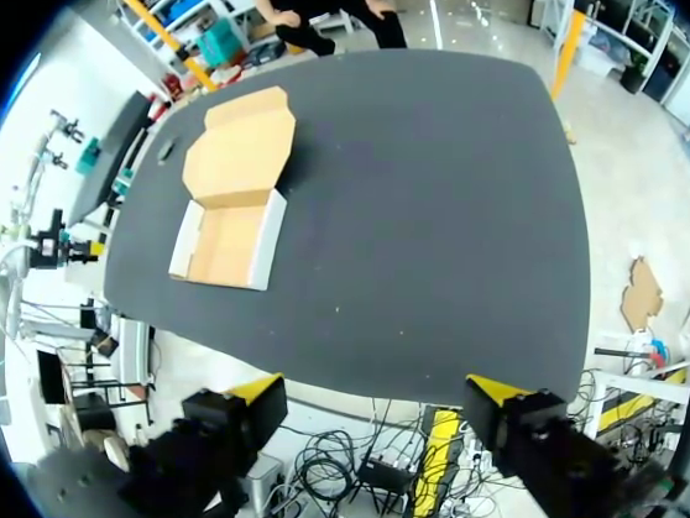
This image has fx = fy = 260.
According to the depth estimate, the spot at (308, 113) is 449 mm from the camera.
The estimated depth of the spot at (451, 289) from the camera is 292 mm.
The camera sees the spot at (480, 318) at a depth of 272 mm.
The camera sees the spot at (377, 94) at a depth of 418 mm.
